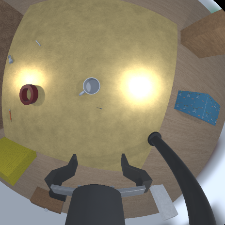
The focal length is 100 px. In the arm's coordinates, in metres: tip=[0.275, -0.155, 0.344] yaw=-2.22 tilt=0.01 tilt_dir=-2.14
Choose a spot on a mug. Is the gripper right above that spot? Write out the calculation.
Mug: at (90, 86)
Spot straight below the gripper: (101, 112)
Error right in the picture ~ -0.044 m
Error up in the picture ~ 0.130 m
Picture right, in the arm's axes = (cos(yaw), sin(yaw)) = (cos(-2.22), sin(-2.22)) = (-0.605, -0.797)
Picture up, in the arm's axes = (-sin(yaw), cos(yaw)) = (0.797, -0.605)
Move = error right * picture right + error up * picture up = -0.044 * (-0.605, -0.797) + 0.130 * (0.797, -0.605) = (0.130, -0.044) m
Goal = tip + move = (0.275, -0.155) + (0.130, -0.044) = (0.405, -0.199) m
Length of the move = sqrt(0.130**2 + (-0.044)**2) = 0.137 m
Lined up (within 0.02 m)? 0.137 >= 0.02, so no
